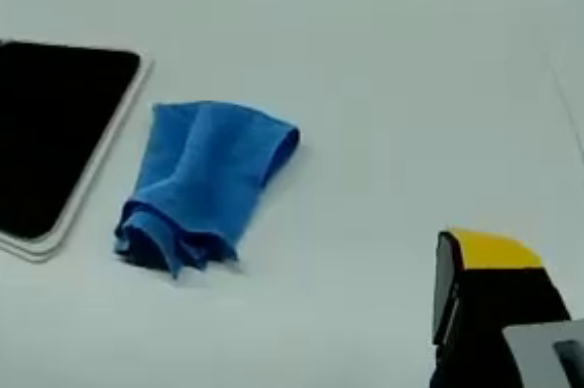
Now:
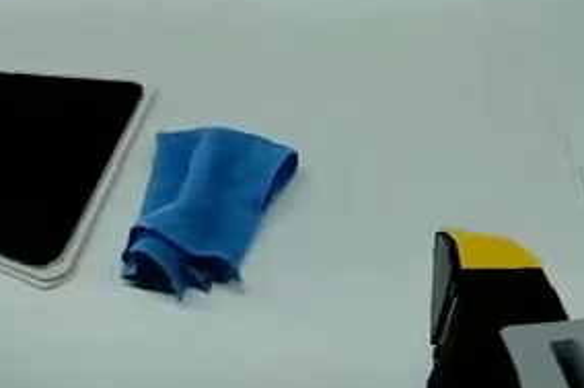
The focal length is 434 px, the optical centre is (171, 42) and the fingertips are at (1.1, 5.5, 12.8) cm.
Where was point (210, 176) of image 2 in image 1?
[208, 151]
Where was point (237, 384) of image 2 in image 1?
[232, 367]
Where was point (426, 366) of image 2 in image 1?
[429, 366]
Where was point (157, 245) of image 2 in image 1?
[151, 220]
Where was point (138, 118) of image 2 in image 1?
[135, 88]
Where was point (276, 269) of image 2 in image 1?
[276, 248]
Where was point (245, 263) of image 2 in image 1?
[243, 241]
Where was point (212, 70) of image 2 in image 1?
[212, 43]
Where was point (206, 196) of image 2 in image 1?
[204, 171]
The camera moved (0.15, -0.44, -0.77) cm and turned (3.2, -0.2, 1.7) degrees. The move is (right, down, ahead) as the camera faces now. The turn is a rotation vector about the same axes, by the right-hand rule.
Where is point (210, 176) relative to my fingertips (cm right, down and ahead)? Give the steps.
In image 1: (208, 151)
Lens distortion: small
Corrected for the turn = (208, 151) rotated by (-3.2, 0.2, -1.7) degrees = (214, 176)
Shift in x = 214 − 210 = 4 px, too small to triangulate
Estimated depth ≈ 23.1 cm
Right of the camera ≈ 2.2 cm
Down from the camera ≈ 7.4 cm
From the fingertips = (right, down, depth) − fingertips = (2.2, 7.4, 23.1) − (1.1, 5.5, 12.8) = (1.1, 1.9, 10.3) cm
Between the fingers? no
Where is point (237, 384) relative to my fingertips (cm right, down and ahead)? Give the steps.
In image 1: (232, 367)
Lens distortion: too large to triangulate
Estimated depth ≈ 15.4 cm
Right of the camera ≈ 3.1 cm
Down from the camera ≈ 16.1 cm
From the fingertips = (right, down, depth) − fingertips = (3.1, 16.1, 15.4) − (1.1, 5.5, 12.8) = (2.0, 10.6, 2.6) cm
Between the fingers? no
